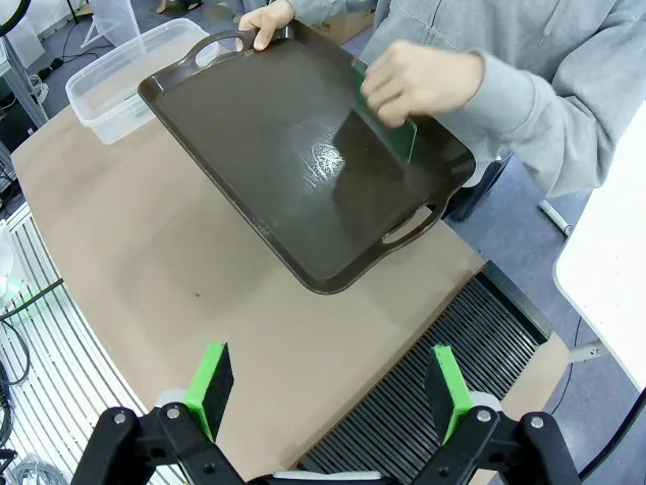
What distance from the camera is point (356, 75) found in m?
0.521

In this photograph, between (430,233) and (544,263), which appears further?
(544,263)

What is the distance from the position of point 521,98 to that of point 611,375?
184.0 cm

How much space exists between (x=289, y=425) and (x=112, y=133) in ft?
2.092

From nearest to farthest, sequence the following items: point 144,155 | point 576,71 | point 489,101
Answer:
point 489,101 → point 576,71 → point 144,155

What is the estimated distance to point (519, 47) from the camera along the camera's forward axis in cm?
43.9

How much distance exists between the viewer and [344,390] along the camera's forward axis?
0.527 m

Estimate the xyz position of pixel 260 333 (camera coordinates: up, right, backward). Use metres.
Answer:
(-0.141, -0.097, -0.552)

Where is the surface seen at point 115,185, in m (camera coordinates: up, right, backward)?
(0.112, -0.405, -0.632)

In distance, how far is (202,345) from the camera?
536 mm

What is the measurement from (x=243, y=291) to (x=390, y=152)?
0.313 meters

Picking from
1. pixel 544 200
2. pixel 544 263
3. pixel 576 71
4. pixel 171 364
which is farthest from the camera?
pixel 544 200

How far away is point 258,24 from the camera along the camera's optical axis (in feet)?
1.708

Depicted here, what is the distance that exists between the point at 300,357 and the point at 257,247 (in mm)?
195

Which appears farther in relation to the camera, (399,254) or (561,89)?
(399,254)

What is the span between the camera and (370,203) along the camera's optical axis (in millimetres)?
440

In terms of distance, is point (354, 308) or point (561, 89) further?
point (354, 308)

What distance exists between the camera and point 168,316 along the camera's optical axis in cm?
54.8

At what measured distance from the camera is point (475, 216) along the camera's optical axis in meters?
1.699

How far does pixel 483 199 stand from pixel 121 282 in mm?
1679

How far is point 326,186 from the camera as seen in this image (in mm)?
444

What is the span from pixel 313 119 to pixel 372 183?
0.126 m

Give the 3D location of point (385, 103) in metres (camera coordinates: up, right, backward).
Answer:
(0.154, 0.069, -0.382)
